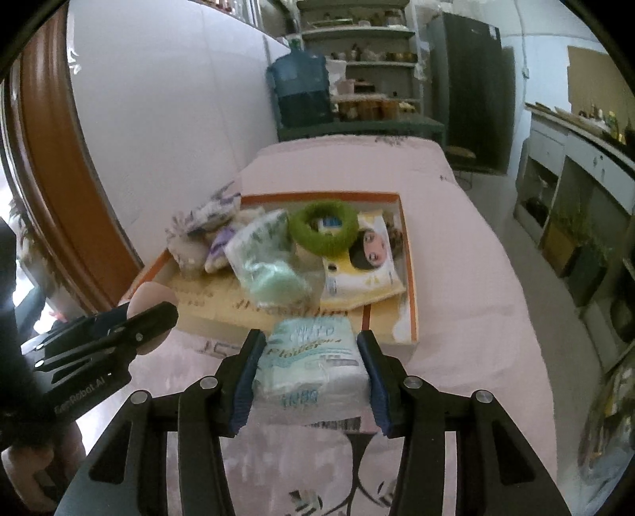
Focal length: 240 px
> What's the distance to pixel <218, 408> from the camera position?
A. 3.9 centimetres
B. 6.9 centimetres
B. 6.9 centimetres
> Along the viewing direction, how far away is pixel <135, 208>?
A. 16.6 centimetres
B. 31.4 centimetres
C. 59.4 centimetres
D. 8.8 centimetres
B. 31.4 centimetres
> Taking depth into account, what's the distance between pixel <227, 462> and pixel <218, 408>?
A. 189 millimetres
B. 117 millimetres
B. 117 millimetres
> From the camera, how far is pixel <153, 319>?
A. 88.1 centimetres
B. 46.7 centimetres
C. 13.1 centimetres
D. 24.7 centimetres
C. 13.1 centimetres
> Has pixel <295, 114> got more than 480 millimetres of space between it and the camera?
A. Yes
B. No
A. Yes
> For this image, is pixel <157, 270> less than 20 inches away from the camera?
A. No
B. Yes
B. Yes
